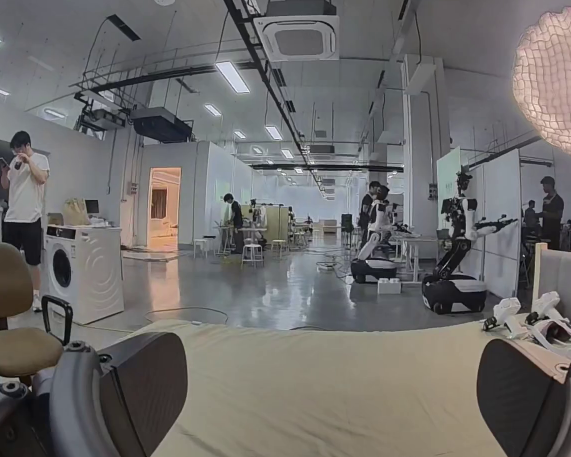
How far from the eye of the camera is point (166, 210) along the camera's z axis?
7.423 meters

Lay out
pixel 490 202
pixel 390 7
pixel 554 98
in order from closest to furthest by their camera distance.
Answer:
pixel 554 98
pixel 490 202
pixel 390 7

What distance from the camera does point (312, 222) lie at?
7.565 metres

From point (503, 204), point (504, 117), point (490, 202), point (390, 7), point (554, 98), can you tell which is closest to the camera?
point (554, 98)

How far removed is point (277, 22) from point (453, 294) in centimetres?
361.6

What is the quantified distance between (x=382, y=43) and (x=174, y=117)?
17.345ft

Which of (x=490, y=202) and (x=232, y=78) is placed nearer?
(x=490, y=202)

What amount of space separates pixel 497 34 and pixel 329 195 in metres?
5.857

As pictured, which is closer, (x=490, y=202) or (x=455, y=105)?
(x=490, y=202)

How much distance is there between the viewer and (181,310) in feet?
9.454

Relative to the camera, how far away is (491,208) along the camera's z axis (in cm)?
292.1

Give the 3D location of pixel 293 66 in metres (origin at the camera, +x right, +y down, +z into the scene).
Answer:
(0.087, -4.325, 6.792)

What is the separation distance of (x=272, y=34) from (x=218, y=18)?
9.634 ft

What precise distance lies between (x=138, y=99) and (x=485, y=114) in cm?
961.1

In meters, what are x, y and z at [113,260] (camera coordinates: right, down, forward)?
(-1.660, 0.320, 2.430)

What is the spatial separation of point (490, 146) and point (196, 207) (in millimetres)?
8243

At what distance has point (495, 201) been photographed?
9.189ft

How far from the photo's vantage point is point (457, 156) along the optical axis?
349.9cm

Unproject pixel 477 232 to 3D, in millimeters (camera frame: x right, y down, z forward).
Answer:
(1956, 72, 2460)

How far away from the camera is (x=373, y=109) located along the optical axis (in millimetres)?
7189

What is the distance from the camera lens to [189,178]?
7.219 meters

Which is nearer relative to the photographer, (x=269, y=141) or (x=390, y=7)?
(x=390, y=7)

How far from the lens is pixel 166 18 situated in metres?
4.687
